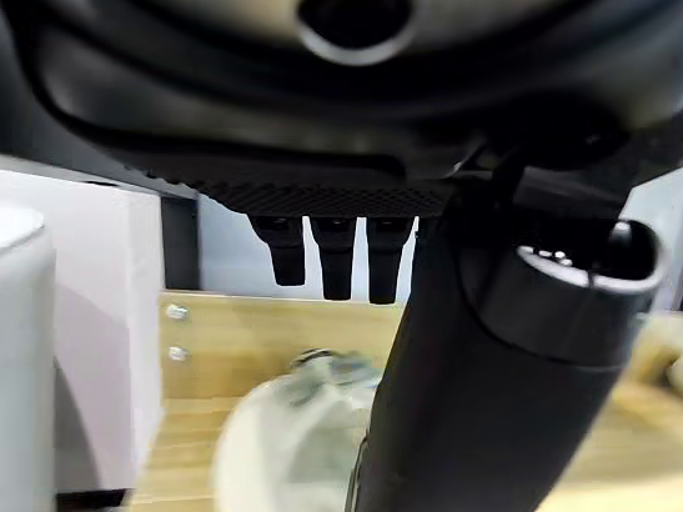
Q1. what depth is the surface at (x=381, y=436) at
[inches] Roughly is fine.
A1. 3 inches

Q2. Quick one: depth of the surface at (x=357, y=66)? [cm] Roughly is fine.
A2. 5 centimetres

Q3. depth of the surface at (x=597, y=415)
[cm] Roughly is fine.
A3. 6 centimetres

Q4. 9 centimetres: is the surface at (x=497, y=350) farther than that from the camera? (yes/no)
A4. no

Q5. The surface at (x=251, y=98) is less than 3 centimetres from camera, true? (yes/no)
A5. no

